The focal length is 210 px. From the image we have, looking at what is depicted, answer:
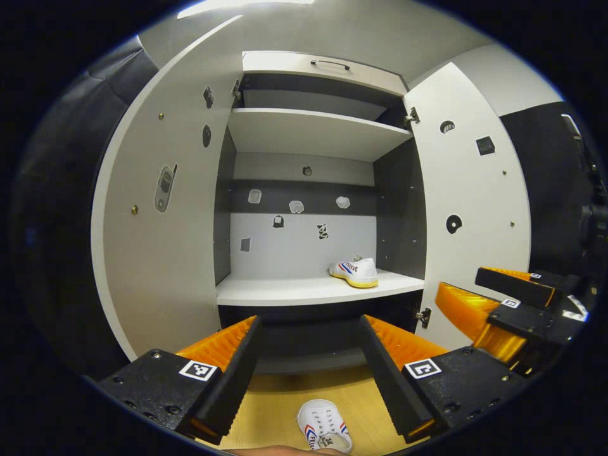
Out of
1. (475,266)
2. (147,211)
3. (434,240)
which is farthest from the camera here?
(434,240)

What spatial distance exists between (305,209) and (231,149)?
306 mm

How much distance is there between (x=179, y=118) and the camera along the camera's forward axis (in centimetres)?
15.0

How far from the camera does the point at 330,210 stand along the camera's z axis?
64.0 centimetres

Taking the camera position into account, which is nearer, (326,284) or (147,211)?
(147,211)

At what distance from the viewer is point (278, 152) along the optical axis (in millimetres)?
624

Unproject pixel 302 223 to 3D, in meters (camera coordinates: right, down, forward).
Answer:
(-0.005, -0.014, 0.626)

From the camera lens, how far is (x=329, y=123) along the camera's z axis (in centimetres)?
43.8

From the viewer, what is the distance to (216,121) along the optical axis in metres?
0.275

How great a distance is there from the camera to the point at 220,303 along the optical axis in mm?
321

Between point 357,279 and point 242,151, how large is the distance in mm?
556

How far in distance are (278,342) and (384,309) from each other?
341mm

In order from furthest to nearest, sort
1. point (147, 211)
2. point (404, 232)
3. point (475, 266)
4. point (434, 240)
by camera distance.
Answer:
point (404, 232), point (434, 240), point (475, 266), point (147, 211)

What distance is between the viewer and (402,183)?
1.667 feet

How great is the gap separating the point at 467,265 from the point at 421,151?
1.047 ft

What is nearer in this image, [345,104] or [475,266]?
[475,266]

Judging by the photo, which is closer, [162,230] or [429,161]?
[162,230]

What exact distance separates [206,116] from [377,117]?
0.600 metres

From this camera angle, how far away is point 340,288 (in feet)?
1.378

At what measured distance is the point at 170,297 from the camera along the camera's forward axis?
15.7 centimetres

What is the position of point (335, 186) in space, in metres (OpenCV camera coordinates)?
(0.104, -0.155, 0.645)

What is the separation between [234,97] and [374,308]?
0.801 metres

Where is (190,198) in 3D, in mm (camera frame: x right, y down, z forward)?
(-139, -41, 219)
